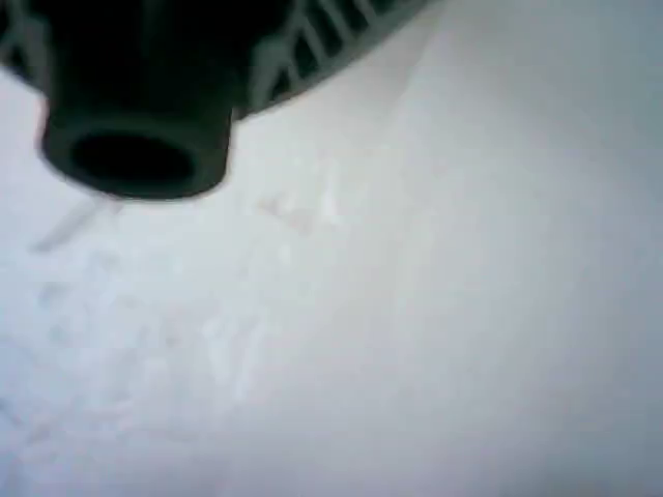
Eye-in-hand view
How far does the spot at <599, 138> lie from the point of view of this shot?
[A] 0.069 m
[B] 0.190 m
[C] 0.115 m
B
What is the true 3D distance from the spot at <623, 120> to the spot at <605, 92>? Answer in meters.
0.014 m
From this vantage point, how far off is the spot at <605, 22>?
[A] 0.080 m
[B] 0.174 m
B
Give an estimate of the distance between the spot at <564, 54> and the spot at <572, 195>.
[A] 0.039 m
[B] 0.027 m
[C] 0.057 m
C
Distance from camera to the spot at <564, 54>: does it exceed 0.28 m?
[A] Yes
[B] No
B
